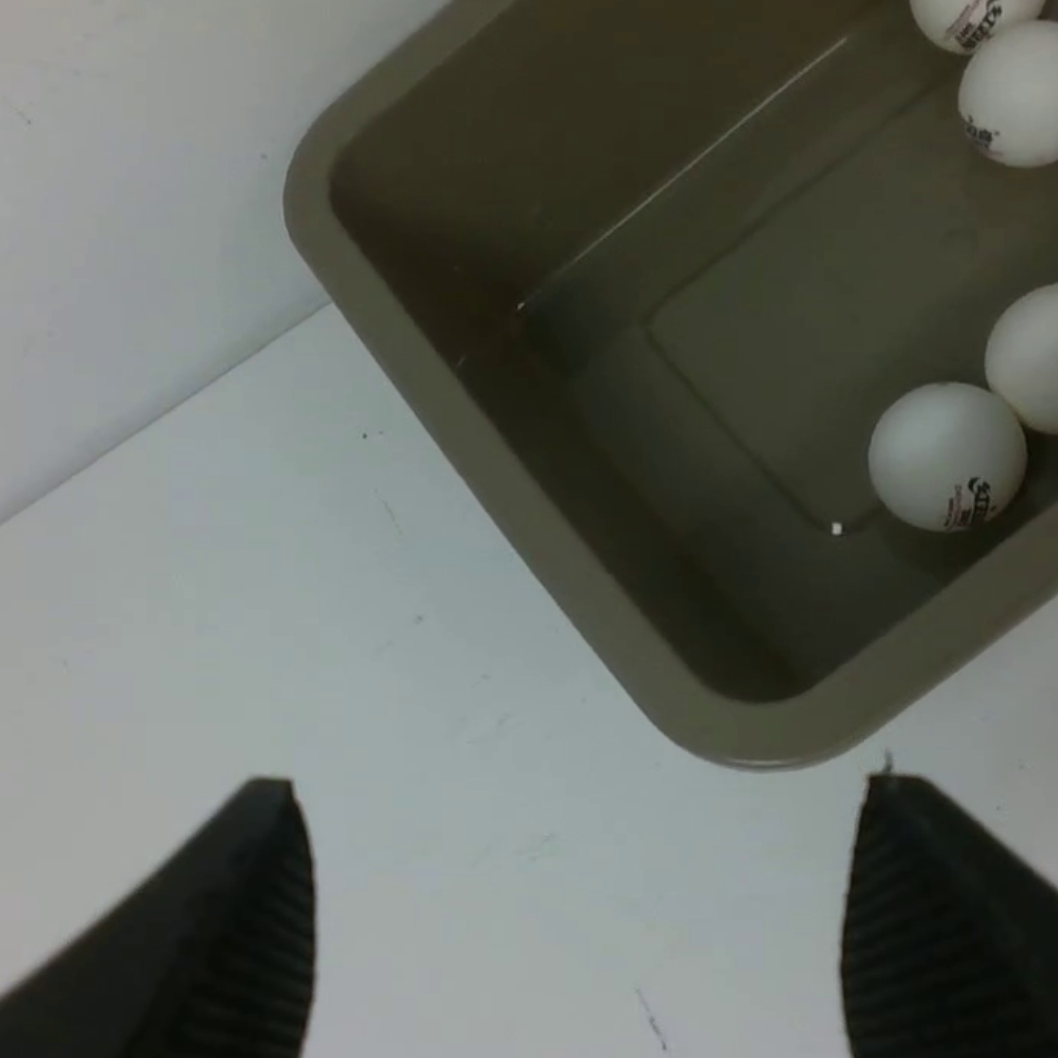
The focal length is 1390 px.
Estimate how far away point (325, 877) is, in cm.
40.0
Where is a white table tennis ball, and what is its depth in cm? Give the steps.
Location: (947, 445)
Edges: (878, 493), (1016, 420)
Size in the image = √((1016 − 878)² + (493 − 420)²) = 156 px
True size ≈ 3.9 cm
Depth = focal length × true size ÷ size in the image = 1390 × 3.9 ÷ 156 = 34.8 cm
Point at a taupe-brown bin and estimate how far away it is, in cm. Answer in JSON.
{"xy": [659, 225], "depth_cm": 43.7}
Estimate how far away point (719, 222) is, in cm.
43.1
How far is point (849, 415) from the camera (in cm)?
39.8
